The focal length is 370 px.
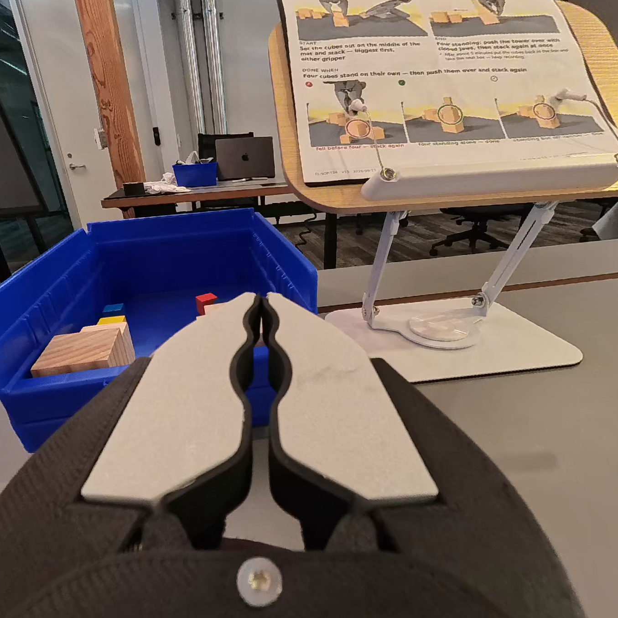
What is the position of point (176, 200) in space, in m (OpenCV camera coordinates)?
(-0.578, -0.457, 1.522)

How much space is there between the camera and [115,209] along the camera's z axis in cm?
362.7

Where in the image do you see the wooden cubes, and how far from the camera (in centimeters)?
[83,352], 24.2 centimeters

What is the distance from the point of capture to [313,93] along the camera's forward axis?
347mm

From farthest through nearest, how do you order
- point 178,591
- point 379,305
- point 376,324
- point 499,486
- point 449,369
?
point 379,305
point 376,324
point 449,369
point 499,486
point 178,591

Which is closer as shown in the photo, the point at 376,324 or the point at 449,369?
the point at 449,369

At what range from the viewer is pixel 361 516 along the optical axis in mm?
61

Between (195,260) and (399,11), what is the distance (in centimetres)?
34.9

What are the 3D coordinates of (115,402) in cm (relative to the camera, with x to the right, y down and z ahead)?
(-4.3, 2.1, 7.5)

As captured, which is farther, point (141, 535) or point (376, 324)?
point (376, 324)

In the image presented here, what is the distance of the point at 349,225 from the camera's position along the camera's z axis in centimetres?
488.8

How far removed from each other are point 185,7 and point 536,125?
4375mm

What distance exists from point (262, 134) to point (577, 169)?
4.526m

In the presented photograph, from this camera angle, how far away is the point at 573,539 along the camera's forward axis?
8.57 inches

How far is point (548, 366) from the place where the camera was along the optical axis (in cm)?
37.5

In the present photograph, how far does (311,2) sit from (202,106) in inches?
165.30

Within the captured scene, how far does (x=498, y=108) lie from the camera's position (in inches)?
14.50

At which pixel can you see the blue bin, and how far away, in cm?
[52, 405], 21.5 cm

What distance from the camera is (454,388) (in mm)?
346
